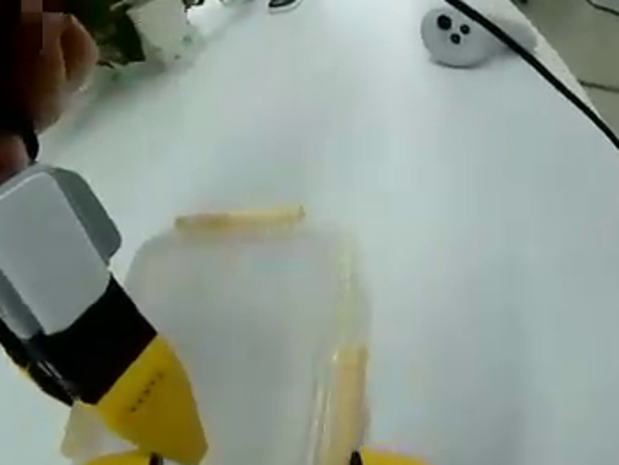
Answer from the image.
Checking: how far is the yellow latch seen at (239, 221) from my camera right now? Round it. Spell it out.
twenty-seven centimetres

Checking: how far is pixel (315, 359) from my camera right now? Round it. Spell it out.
nineteen centimetres

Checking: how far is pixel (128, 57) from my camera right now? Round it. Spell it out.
forty-six centimetres

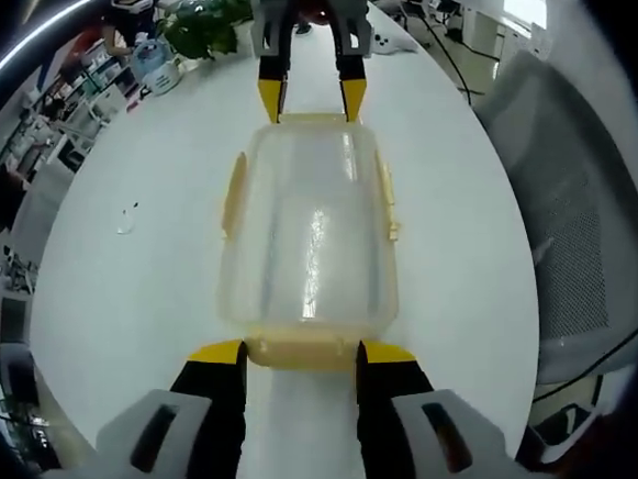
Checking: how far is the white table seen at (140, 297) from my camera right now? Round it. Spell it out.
twenty-four centimetres

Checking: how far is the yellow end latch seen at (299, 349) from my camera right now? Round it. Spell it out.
eleven centimetres

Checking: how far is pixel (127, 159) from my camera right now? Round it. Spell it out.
thirty-nine centimetres

